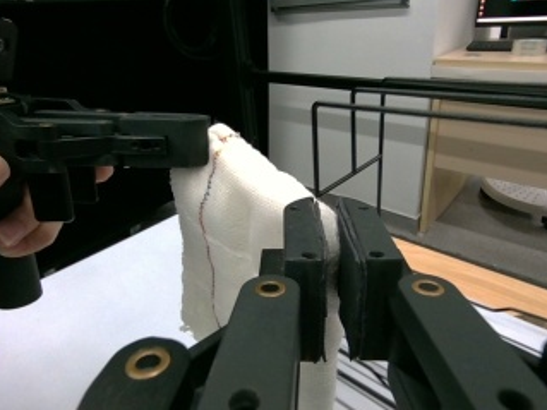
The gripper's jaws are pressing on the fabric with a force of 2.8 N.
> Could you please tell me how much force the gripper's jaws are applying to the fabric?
2.8 N
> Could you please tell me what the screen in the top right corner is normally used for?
Displaying information from a computer
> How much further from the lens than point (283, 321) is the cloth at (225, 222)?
0.4 ft
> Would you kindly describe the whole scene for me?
A black gripper in the foreground holds a piece of off-white fabric with a dark stitched line, while a second black device on the left also meets the fabric, with a person's hand partly visible beside it. Below is a white surface, and behind are black metal bars, a pale wall and light wooden furniture. Part of a screen can be seen in the top right corner.
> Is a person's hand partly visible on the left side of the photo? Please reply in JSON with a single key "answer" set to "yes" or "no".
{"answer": "yes"}
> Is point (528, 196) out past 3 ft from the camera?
yes
